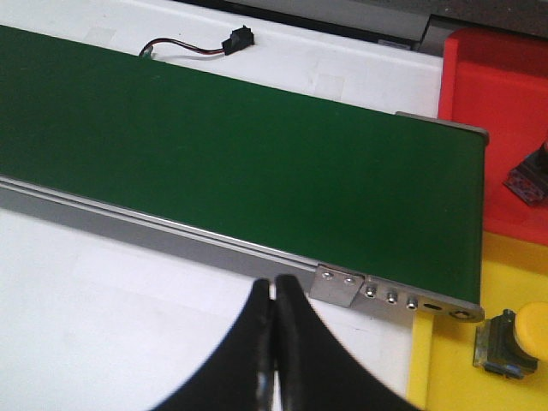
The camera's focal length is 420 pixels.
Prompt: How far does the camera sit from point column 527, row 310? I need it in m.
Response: approximately 0.271 m

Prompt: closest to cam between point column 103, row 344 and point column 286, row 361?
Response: point column 286, row 361

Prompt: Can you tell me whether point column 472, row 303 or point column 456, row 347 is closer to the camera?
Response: point column 472, row 303

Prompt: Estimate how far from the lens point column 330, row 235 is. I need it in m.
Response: approximately 0.305 m

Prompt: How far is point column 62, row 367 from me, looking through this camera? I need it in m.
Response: approximately 0.318 m

